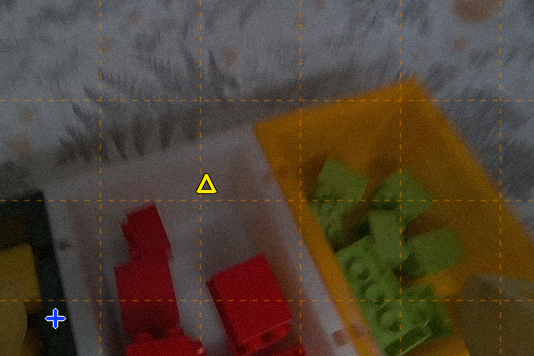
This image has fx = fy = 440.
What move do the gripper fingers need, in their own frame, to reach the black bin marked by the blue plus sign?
8.4 centimeters to the left / 9.2 centimeters down / 7.6 centimeters forward

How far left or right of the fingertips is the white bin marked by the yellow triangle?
1.9 centimeters to the left

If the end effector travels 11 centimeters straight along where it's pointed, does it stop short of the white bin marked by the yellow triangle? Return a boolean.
True

